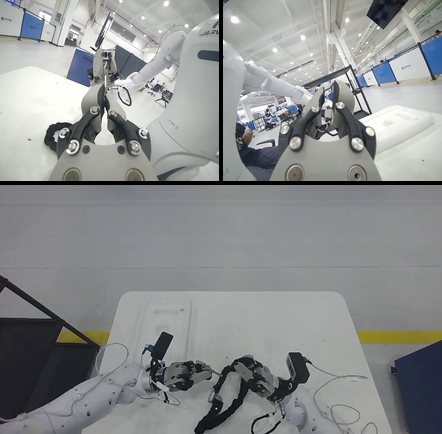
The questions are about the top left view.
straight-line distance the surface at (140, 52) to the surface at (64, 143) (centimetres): 768.8
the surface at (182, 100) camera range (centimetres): 26.2
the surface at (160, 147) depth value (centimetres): 28.4
